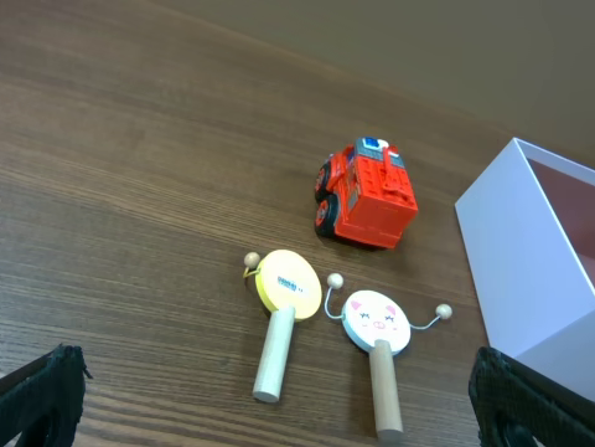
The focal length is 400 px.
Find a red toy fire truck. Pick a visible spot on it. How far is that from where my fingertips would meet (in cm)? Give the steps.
Where the fingertips would meet: pixel (275, 367), depth ~ 9.5 cm
Red toy fire truck: pixel (368, 195), depth ~ 28.2 cm
Forward = object depth - fingertip depth = 28.2 - 9.5 = 18.7 cm
Right of the fingertips ~ 6.3 cm
Down from the fingertips ~ -5.4 cm
Distance = sqrt(forward**2 + right**2 + down**2) = sqrt(18.7**2 + 6.3**2 + (-5.4)**2) = 20.5 cm
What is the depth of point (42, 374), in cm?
7.9
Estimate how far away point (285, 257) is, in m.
0.28
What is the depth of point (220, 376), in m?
0.23
